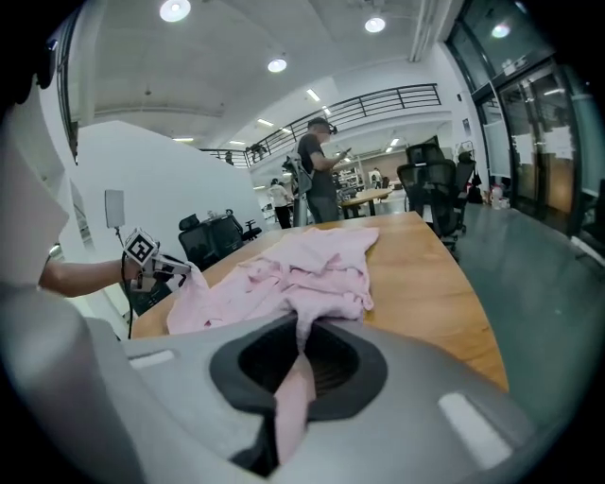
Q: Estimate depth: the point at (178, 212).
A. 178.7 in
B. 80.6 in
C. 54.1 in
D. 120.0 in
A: B
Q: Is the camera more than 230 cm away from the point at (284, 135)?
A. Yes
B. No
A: A
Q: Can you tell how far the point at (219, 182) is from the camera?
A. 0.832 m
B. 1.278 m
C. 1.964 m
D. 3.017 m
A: D
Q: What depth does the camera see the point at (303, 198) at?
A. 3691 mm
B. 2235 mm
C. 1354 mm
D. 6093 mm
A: C
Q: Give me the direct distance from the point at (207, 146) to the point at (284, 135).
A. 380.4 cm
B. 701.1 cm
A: A
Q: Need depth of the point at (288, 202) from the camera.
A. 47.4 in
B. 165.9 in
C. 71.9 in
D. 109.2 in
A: B
